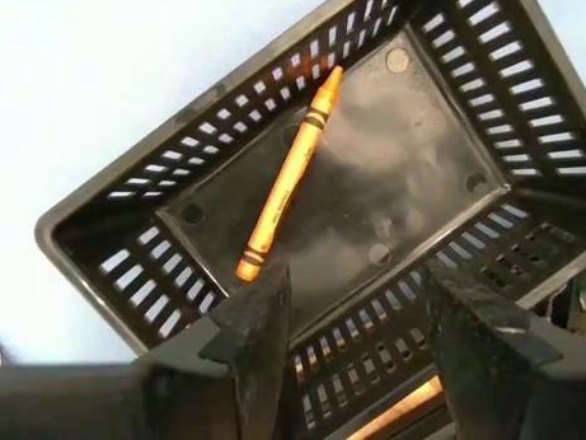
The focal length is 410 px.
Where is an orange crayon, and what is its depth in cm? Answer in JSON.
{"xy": [313, 126], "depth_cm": 15.9}
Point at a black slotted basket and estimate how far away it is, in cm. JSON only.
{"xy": [468, 174], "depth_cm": 17.8}
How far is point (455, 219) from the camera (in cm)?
18.1
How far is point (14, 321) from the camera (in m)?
0.177
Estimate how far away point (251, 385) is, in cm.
6.5
